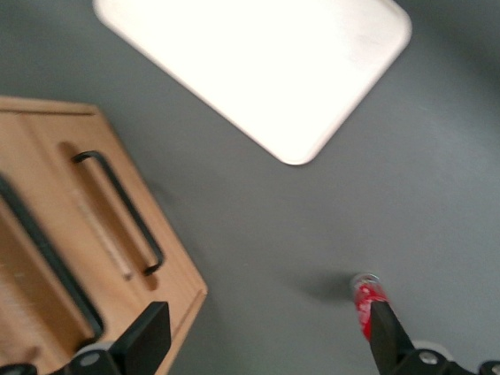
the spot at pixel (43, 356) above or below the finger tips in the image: below
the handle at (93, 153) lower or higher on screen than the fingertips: higher
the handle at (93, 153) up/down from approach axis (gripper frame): up 6.6 cm
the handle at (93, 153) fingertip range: 34.3 cm
